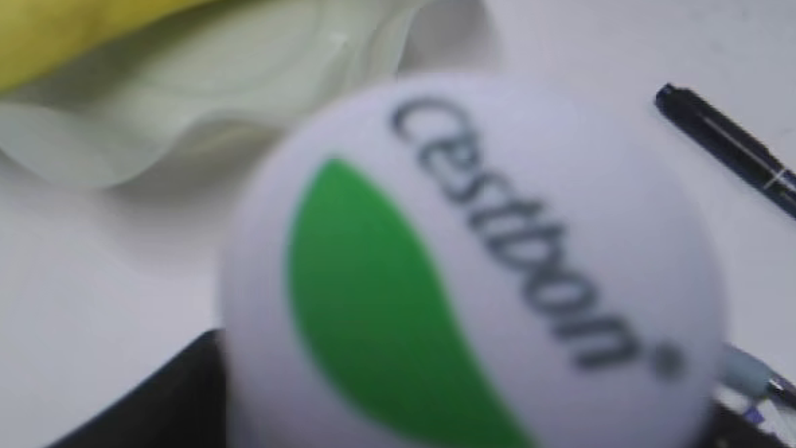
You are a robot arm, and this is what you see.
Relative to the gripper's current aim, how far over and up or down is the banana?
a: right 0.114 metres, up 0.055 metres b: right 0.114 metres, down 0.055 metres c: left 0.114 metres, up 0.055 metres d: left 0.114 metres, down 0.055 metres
c
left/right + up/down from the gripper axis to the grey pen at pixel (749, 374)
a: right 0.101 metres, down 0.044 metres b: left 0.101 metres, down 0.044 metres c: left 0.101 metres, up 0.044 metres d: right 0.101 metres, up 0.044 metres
a
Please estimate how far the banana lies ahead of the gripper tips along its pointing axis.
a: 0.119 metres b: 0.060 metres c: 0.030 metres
a
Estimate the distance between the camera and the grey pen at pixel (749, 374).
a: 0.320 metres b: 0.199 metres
b
